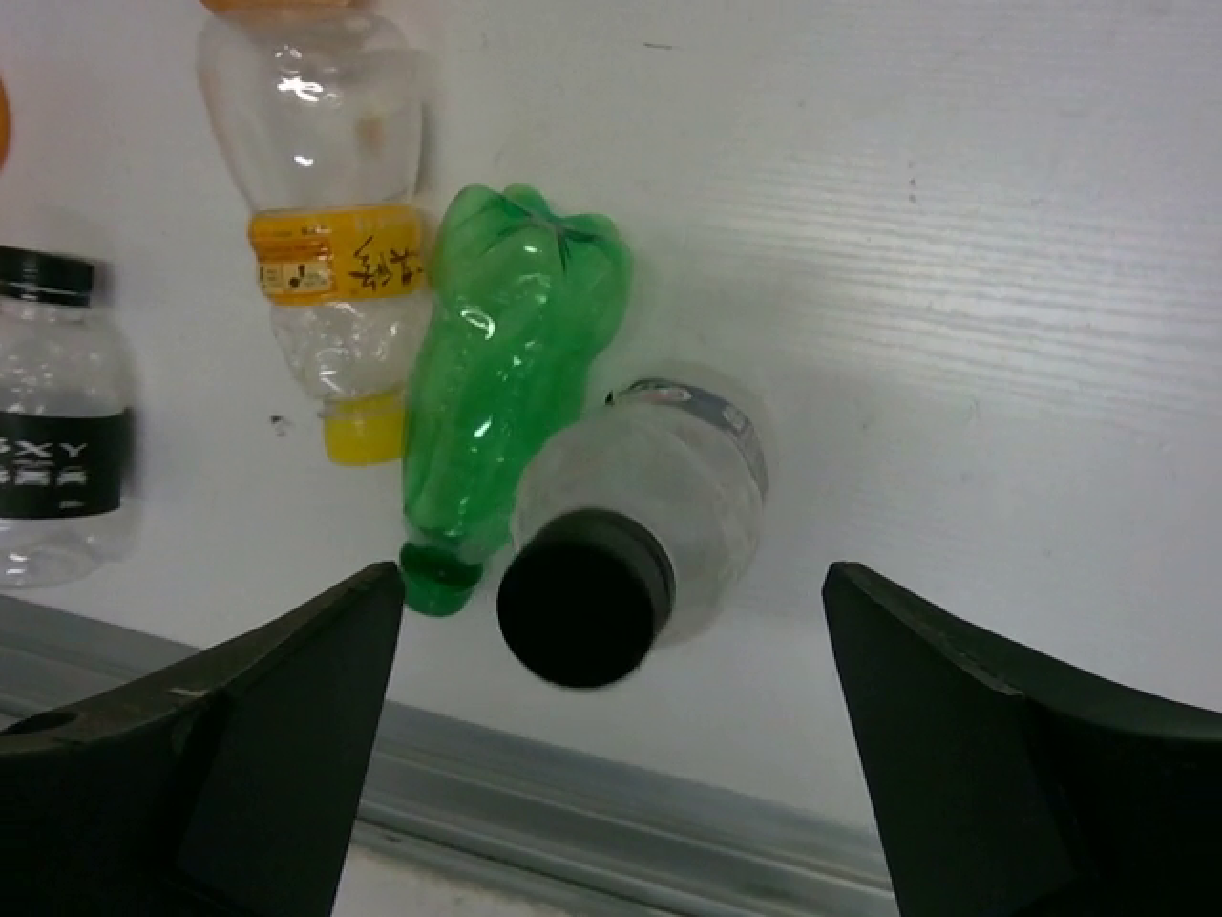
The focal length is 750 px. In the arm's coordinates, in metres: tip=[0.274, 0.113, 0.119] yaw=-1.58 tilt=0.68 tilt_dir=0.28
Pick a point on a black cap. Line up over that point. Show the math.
Black cap: pixel (587, 591)
Spot straight below the gripper: (610, 581)
Gap right in the picture ≈ 0.001 m
Gap up in the picture ≈ 0.006 m
Picture right, in the arm's axes = (cos(yaw), sin(yaw)) = (cos(-1.58), sin(-1.58)) = (-0.009, -1.000)
Picture up, in the arm's axes = (-sin(yaw), cos(yaw)) = (1.000, -0.009)
Move = gap right · picture right + gap up · picture up = 0.001 · (-0.009, -1.000) + 0.006 · (1.000, -0.009) = (0.006, -0.001) m
New position = tip + move = (0.274, 0.113) + (0.006, -0.001) = (0.280, 0.112) m
Length of the move = √(0.006² + (-0.001)²) = 0.006 m
Lined up before moving (within 0.02 m)? 0.006 < 0.02, so yes
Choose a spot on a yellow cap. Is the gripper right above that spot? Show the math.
Yellow cap: pixel (363, 428)
Spot straight below the gripper: (610, 581)
Gap right in the picture ≈ -0.113 m
Gap up in the picture ≈ 0.013 m
Picture right, in the arm's axes = (cos(yaw), sin(yaw)) = (cos(-1.58), sin(-1.58)) = (-0.009, -1.000)
Picture up, in the arm's axes = (-sin(yaw), cos(yaw)) = (1.000, -0.009)
Move = gap right · picture right + gap up · picture up = -0.113 · (-0.009, -1.000) + 0.013 · (1.000, -0.009) = (0.014, 0.113) m
New position = tip + move = (0.274, 0.113) + (0.014, 0.113) = (0.288, 0.226) m
Length of the move = √(0.014² + 0.113²) = 0.114 m
Lined up (within 0.02 m)? 0.114 ≥ 0.02, so no
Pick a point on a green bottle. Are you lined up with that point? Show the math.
Green bottle: pixel (531, 281)
Spot straight below the gripper: (610, 581)
Gap right in the picture ≈ -0.041 m
Gap up in the picture ≈ 0.062 m
Picture right, in the arm's axes = (cos(yaw), sin(yaw)) = (cos(-1.58), sin(-1.58)) = (-0.009, -1.000)
Picture up, in the arm's axes = (-sin(yaw), cos(yaw)) = (1.000, -0.009)
Move = gap right · picture right + gap up · picture up = -0.041 · (-0.009, -1.000) + 0.062 · (1.000, -0.009) = (0.062, 0.040) m
New position = tip + move = (0.274, 0.113) + (0.062, 0.040) = (0.336, 0.153) m
Length of the move = √(0.062² + 0.040²) = 0.074 m
Lined up (within 0.02 m)? 0.074 ≥ 0.02, so no
